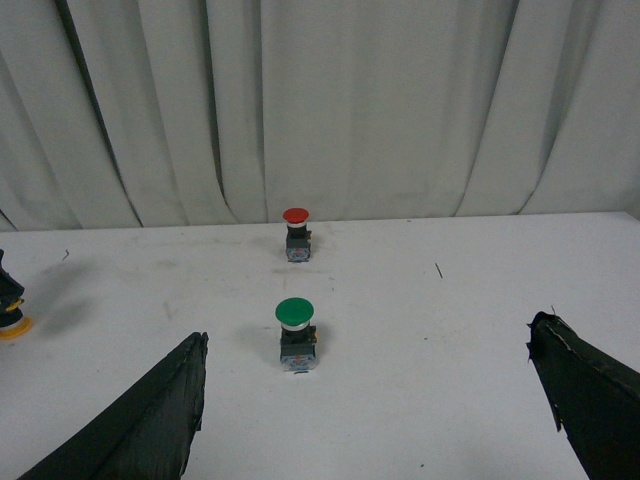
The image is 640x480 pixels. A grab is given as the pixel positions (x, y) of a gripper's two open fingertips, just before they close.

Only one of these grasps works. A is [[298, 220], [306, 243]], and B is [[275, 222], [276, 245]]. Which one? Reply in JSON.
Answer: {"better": "A", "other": "slips"}

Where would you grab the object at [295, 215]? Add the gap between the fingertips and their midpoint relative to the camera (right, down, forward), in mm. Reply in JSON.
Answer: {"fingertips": [[278, 233], [316, 230]], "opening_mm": 57, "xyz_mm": [-35, -19, 591]}

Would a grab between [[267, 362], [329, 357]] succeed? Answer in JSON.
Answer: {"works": false, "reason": "misses"}

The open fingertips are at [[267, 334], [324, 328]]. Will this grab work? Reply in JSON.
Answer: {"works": true}

